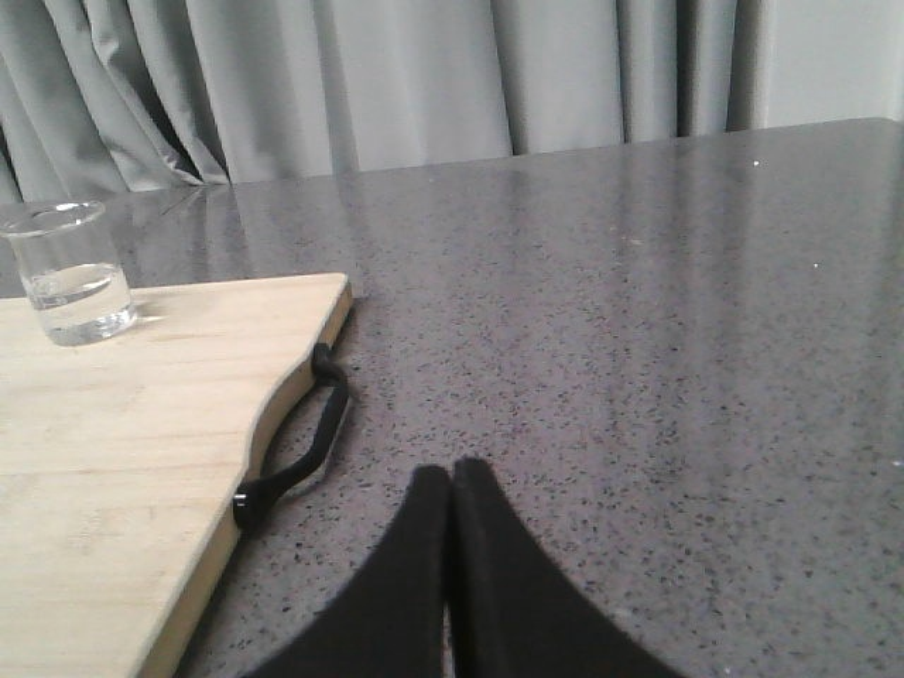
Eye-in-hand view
The range from the camera to the black strap handle is 22.6 cm.
The TCP must translate sideways to align with the black strap handle, by 6.5 cm left.
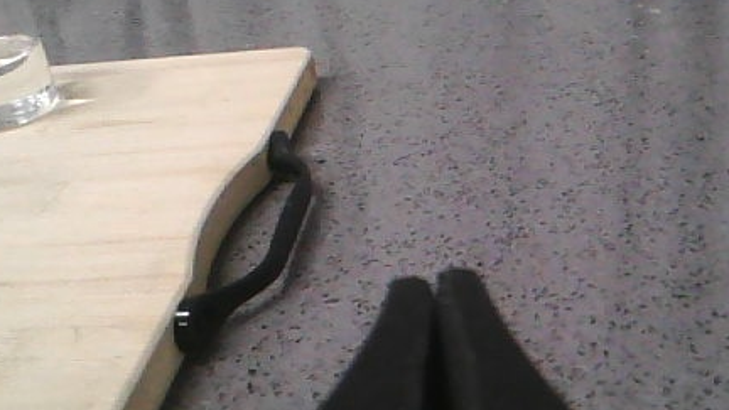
The range from the camera to the black strap handle is 22.6 cm.
The TCP must translate sideways to align with the black strap handle, by 6.5 cm left.
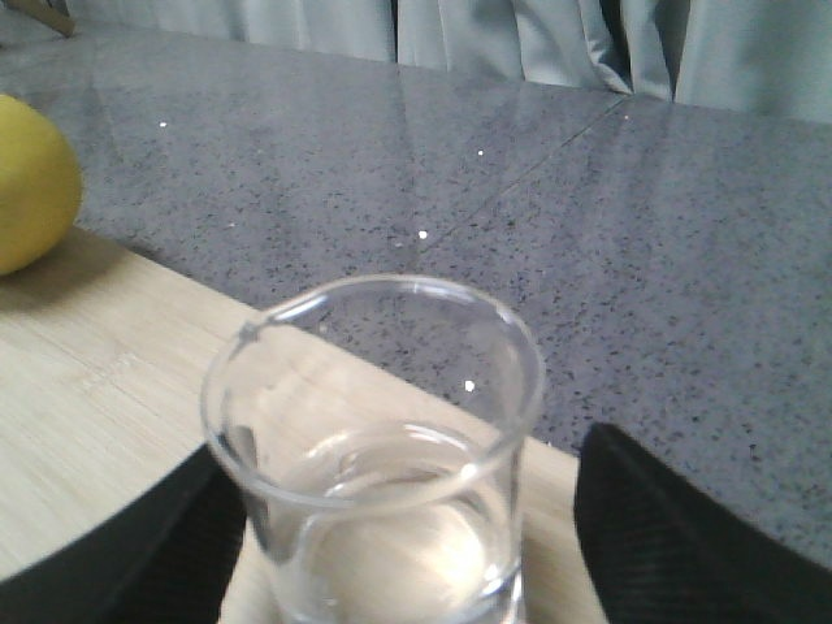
The range from the camera to the lemon is 20.8 cm.
The TCP must translate sideways to align with the lemon, by 12.3 cm left.
